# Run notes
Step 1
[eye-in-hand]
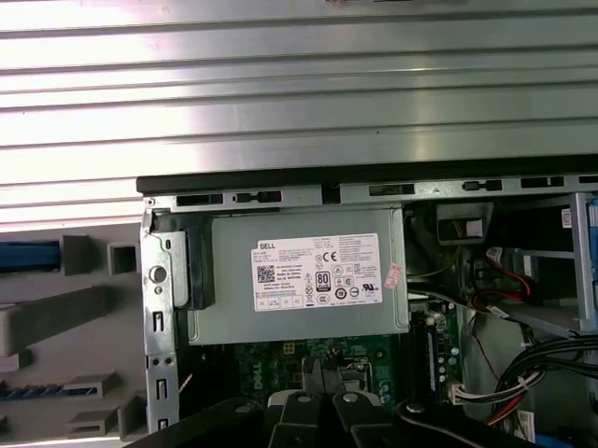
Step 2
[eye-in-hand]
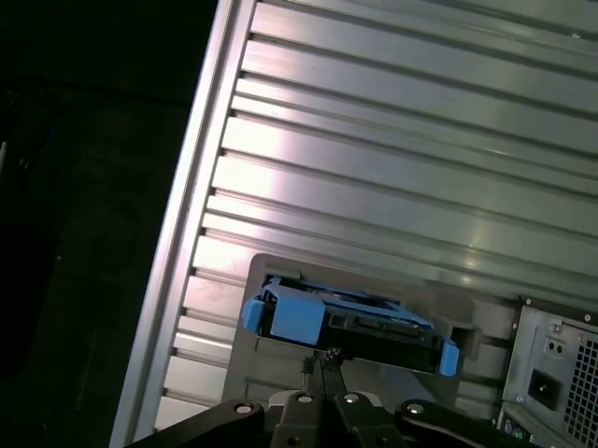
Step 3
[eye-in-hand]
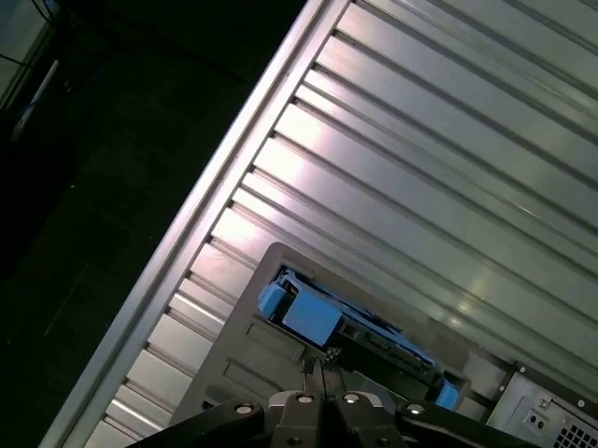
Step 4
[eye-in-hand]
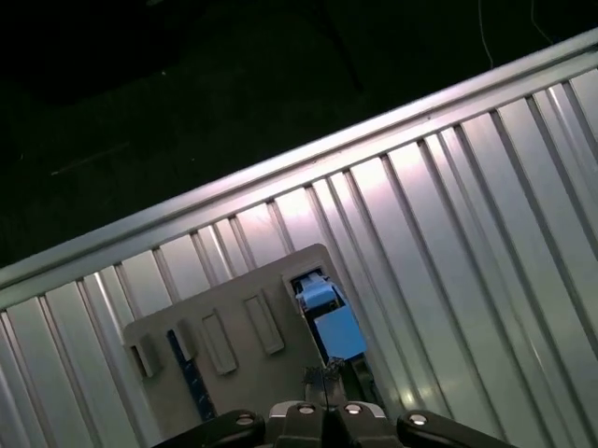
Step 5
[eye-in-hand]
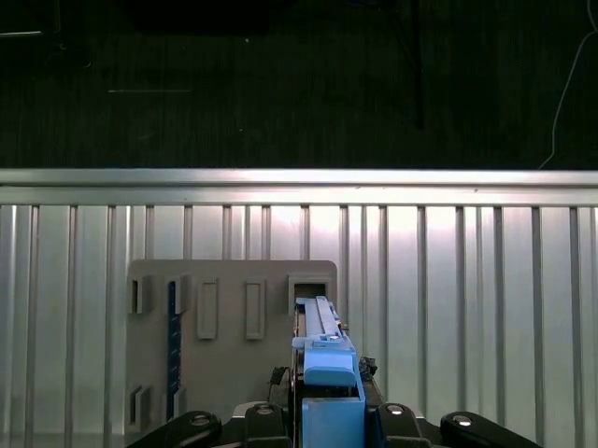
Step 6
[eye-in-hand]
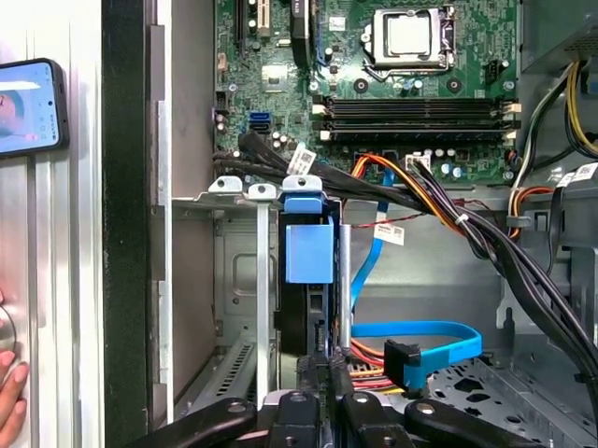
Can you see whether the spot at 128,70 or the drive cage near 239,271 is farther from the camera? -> drive cage near 239,271
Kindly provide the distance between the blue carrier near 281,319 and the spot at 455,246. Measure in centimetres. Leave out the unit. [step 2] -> 23.1
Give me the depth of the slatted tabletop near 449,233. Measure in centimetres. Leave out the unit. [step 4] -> 36.0
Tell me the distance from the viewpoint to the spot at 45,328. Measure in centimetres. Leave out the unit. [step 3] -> 114.1
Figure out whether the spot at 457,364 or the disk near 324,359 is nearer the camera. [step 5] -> disk near 324,359
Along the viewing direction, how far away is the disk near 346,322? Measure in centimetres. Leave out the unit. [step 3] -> 20.4
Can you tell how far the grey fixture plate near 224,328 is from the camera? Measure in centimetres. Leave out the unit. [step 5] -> 36.3
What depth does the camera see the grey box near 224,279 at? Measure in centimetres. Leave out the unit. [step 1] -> 22.2
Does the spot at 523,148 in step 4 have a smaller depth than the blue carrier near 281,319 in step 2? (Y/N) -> N
